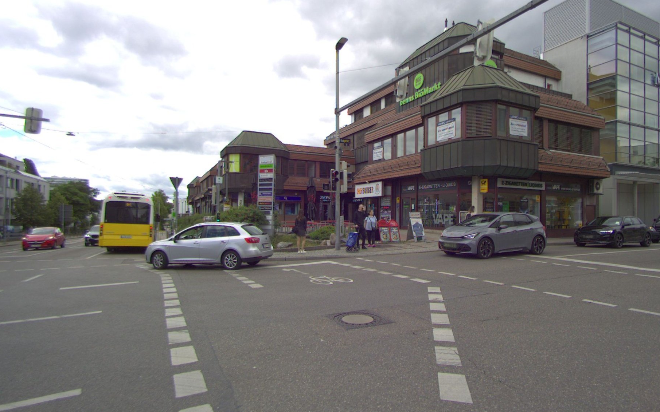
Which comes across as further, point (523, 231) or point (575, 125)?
point (575, 125)

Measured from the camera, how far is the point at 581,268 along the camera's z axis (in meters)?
9.02

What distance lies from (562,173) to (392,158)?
417 inches

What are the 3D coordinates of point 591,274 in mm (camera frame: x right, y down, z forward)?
(6161, 1564, 8299)

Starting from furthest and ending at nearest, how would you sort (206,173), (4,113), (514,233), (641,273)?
(206,173) > (4,113) > (514,233) > (641,273)

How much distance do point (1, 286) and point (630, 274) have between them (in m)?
14.5

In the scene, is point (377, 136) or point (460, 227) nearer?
point (460, 227)

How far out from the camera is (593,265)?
9650 millimetres

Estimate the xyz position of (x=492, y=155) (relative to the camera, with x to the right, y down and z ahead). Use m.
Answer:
(8.12, -2.43, 17.76)

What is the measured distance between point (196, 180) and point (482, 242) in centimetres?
7024

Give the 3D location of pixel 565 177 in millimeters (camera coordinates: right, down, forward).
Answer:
(14786, -1725, 22194)

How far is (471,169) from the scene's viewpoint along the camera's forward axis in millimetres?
18358

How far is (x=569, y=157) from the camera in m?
21.1

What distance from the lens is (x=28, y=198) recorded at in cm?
5179

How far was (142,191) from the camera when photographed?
2020 cm

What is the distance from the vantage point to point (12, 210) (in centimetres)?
5174

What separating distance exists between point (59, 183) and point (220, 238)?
3348 inches

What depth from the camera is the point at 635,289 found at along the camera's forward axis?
6574 millimetres

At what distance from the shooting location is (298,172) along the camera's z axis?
3820 centimetres

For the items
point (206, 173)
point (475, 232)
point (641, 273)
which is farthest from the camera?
point (206, 173)

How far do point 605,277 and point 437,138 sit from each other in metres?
13.2

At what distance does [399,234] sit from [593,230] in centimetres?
891

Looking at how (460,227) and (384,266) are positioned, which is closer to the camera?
(384,266)
